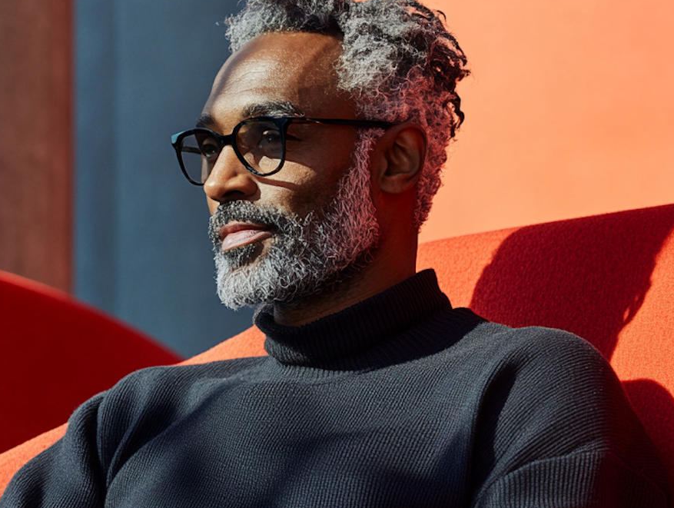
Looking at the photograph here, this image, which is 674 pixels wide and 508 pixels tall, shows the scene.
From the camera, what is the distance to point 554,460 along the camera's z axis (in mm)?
1051

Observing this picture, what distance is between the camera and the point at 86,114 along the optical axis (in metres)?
5.53

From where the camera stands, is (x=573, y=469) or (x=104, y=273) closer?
(x=573, y=469)

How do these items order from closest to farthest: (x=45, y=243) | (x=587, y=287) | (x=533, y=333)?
(x=533, y=333)
(x=587, y=287)
(x=45, y=243)

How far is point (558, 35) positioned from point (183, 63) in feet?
10.0

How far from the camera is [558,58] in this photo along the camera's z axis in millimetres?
2456

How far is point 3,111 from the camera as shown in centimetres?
369

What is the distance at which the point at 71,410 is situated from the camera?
2.49 m

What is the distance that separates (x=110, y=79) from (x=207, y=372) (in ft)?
13.7

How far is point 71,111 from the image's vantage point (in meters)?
4.01

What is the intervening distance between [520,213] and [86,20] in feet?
11.6

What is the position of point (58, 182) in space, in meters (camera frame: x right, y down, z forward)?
(-0.91, -0.23, 3.90)

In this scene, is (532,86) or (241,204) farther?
(532,86)

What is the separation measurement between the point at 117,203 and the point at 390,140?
13.0ft

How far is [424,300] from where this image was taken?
141cm

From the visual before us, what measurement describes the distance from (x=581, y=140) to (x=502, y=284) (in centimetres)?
94

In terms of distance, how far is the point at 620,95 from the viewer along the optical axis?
238 centimetres

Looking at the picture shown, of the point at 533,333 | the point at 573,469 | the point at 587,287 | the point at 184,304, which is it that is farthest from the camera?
the point at 184,304

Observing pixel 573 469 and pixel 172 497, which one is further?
pixel 172 497

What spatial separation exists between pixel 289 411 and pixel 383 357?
0.13 m

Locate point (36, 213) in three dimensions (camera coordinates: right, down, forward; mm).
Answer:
(-955, -130, 3801)

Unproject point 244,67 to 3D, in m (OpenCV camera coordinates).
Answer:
(-0.12, -0.24, 1.55)

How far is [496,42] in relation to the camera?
2.53 metres
